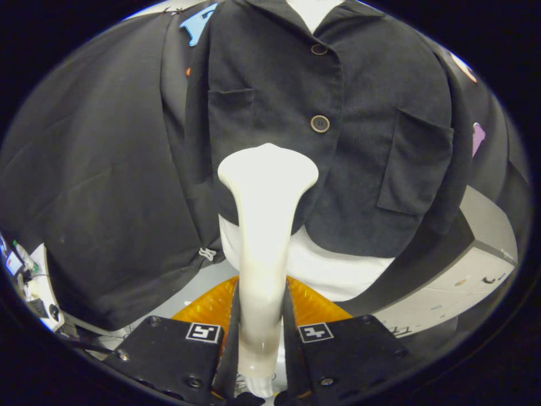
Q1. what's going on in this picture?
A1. a gripper with orange-lined fingers holds a white handheld steamer-like device up in front of a dark buttoned jacket, with dark fabric hanging around it.

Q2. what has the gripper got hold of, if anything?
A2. it's holding a white handheld device that looks like a garment steamer.

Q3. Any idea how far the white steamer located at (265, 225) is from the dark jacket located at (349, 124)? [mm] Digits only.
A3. 157

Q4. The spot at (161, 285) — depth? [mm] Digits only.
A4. 996

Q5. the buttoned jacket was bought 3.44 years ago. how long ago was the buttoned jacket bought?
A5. it was bought 3.44 years ago.

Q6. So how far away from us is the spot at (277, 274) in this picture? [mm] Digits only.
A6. 115

